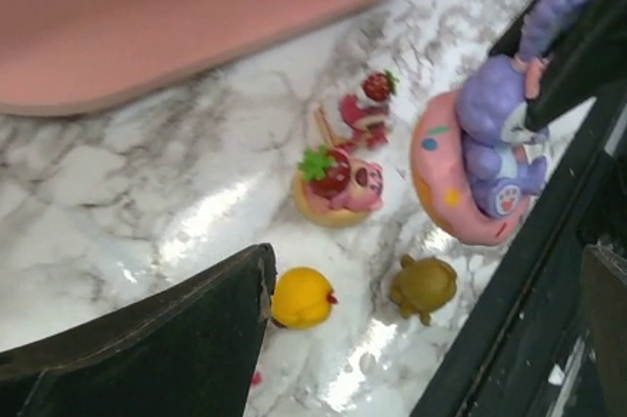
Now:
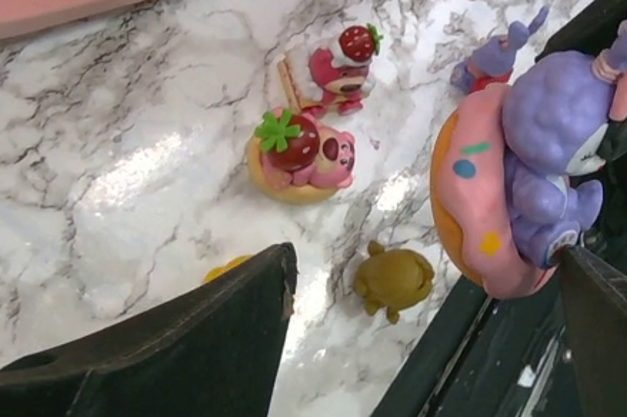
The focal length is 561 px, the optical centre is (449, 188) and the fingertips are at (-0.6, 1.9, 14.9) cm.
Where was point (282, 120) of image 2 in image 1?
[319, 154]
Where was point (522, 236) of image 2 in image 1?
[479, 194]
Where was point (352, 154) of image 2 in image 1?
[380, 181]
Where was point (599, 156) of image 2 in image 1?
[527, 129]
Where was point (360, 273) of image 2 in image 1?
[395, 283]
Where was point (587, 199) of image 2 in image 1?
[535, 168]
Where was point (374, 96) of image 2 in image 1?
[398, 132]
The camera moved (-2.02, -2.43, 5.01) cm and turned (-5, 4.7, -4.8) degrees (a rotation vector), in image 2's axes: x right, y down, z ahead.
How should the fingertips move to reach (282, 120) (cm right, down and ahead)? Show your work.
Same point in image 1: (319, 154)
Lens distortion: small
Without the rotation = (319, 154) rotated by (5, -4.7, 4.8) degrees = (273, 90)
Parallax in y = 90 - 120 = -30 px
Pixels from centre = 90 - 188 = -98 px
Depth = (focal length · move down - pixels from centre · move ahead) / parallax = (561 · (-2.43) - (-98) · 5.01) / (-30) = (-1363.23 - (-490.98)) / (-30) = -872.25 / (-30) = 29.1 cm
Right of the camera = (x - centre x) · depth / focal length = (282 - 449) · 29.1 / 561 = -8.7 cm
Down from the camera = (y - centre y) · depth / focal length = (120 - 188) · 29.1 / 561 = -3.5 cm
From the fingertips = (right, down, depth) - fingertips = (-8.7, -3.5, 29.1) - (-0.6, 1.9, 14.9) = (-8.1, -5.4, 14.2) cm
Is that point where the fingertips would close? no
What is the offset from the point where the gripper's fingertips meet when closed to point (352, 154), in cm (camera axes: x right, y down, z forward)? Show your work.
Same point in image 1: (380, 181)
Lens distortion: small
Without the rotation = (380, 181) rotated by (5, -4.7, 4.8) degrees = (335, 124)
Parallax in y = 124 - 154 = -30 px
Pixels from centre = 124 - 188 = -64 px
Depth = (focal length · move down - pixels from centre · move ahead) / parallax = (561 · (-2.43) - (-64) · 5.01) / (-30) = (-1363.23 - (-320.64)) / (-30) = -1042.59 / (-30) = 34.8 cm
Right of the camera = (x - centre x) · depth / focal length = (352 - 449) · 34.8 / 561 = -6.0 cm
Down from the camera = (y - centre y) · depth / focal length = (154 - 188) · 34.8 / 561 = -2.1 cm
From the fingertips = (right, down, depth) - fingertips = (-6.0, -2.1, 34.8) - (-0.6, 1.9, 14.9) = (-5.4, -4.0, 19.9) cm
Is that point where the fingertips would close? no
